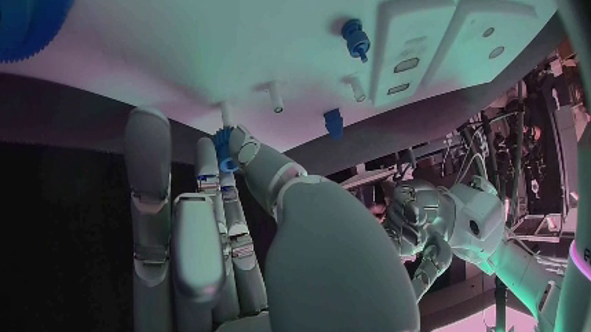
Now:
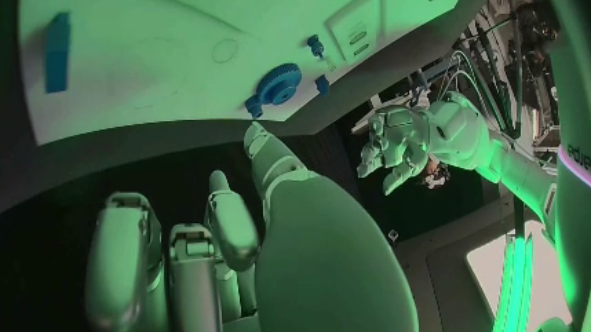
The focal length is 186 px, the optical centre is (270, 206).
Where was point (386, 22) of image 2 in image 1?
[442, 61]
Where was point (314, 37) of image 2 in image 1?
[356, 24]
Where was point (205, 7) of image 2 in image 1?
out of view
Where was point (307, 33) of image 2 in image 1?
[348, 10]
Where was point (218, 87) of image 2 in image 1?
[159, 44]
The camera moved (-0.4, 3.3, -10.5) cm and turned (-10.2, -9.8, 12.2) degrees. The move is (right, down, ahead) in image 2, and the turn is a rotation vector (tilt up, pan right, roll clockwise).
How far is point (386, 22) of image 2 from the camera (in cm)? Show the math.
Same point in image 1: (442, 61)
Lens distortion: too large to triangulate
Estimated depth ~ 16.1 cm
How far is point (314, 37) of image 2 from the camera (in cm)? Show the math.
Same point in image 1: (356, 24)
Lens distortion: too large to triangulate
Estimated depth ~ 16.2 cm
